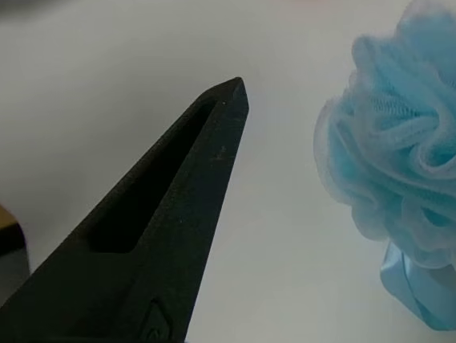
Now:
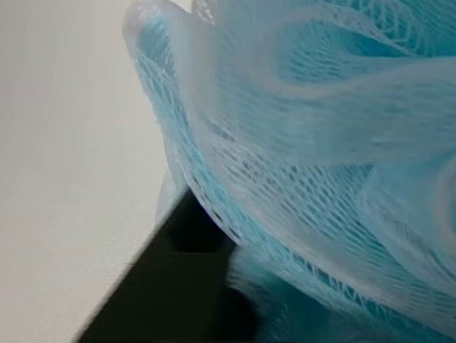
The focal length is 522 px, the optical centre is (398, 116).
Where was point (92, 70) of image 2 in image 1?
[272, 123]
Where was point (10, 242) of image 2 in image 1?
[243, 205]
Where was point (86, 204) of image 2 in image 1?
[277, 185]
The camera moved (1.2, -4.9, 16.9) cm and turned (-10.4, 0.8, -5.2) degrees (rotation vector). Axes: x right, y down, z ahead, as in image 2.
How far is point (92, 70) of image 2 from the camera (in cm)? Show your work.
Same point in image 1: (272, 123)
Lens distortion: small
Corrected for the turn = (272, 123) rotated by (10.4, -0.8, 5.2) degrees = (266, 15)
Shift in x = 266 - 92 = 174 px
Pixels from centre = 266 - 398 = -132 px
Depth = (focal length * move right - pixels from centre * move ahead) / shift = (522 * 1.2 - (-132) * 16.9) / 174 = (626.4 - (-2230.8)) / 174 = 2857.2 / 174 = 16.4 cm
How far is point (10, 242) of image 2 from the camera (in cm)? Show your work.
Same point in image 1: (243, 205)
Lens distortion: too large to triangulate
Depth by eye: about 15.0 cm
